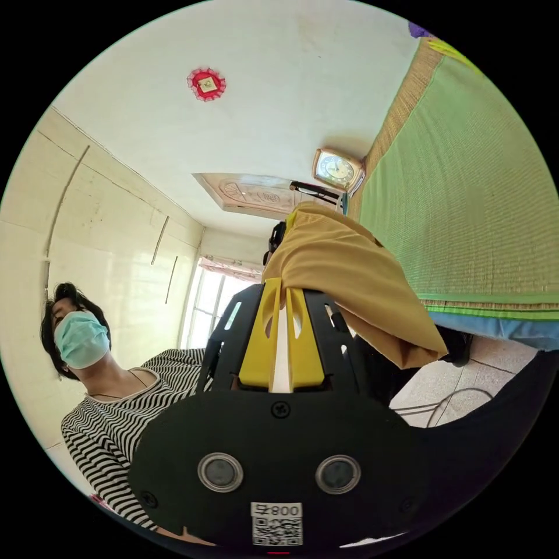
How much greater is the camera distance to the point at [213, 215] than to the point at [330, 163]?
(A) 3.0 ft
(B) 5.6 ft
B
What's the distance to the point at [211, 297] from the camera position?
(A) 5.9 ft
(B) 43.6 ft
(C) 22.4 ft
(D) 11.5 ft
D
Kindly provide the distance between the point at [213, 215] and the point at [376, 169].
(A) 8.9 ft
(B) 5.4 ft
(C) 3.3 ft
A
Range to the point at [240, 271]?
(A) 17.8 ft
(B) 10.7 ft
B
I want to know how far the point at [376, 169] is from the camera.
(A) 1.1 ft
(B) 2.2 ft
B
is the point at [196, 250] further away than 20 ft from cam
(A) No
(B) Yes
A
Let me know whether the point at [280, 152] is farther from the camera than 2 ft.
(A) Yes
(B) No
A
